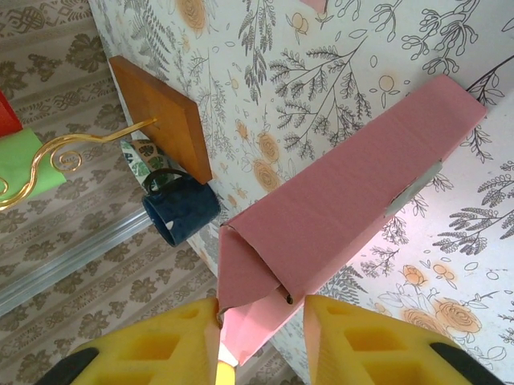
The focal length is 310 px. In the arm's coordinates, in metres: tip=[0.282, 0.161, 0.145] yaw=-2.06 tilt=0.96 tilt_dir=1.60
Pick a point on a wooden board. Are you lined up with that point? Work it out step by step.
Wooden board: at (161, 112)
Where the gripper would land if lowered straight down: (271, 304)
Gap right in the image ≈ -0.325 m
Gap up in the image ≈ -0.147 m, after correcting for the viewing angle (in raw pixels, the point is above the landing spot)
Image right, in the arm's axes = (cos(yaw), sin(yaw)) = (cos(-2.06), sin(-2.06)) = (-0.470, -0.883)
Image up, in the arm's axes = (-sin(yaw), cos(yaw)) = (0.883, -0.470)
Move = gap right × image right + gap up × image up = -0.325 × (-0.470, -0.883) + (-0.147) × (0.883, -0.470) = (0.023, 0.356) m
New position = tip + move = (0.282, 0.161) + (0.023, 0.356) = (0.305, 0.517) m
Length of the move = √(0.023² + 0.356²) = 0.357 m
Lined up (within 0.02 m)? 0.357 ≥ 0.02, so no
